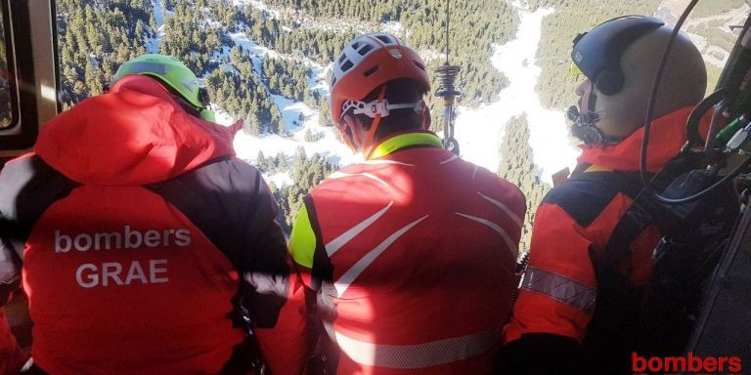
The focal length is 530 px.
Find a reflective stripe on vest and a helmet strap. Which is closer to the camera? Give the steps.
Reflective stripe on vest: pixel (419, 350), depth ≈ 105.0 cm
Helmet strap: pixel (374, 128), depth ≈ 123.4 cm
Depths: 105.0 < 123.4
Closer to the camera: reflective stripe on vest
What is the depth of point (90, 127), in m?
0.971
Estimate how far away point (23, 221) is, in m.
1.028
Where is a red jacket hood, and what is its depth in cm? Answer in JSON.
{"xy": [130, 136], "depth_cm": 96.9}
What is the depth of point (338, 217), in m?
1.026
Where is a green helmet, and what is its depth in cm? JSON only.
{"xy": [166, 76], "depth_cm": 143.3}
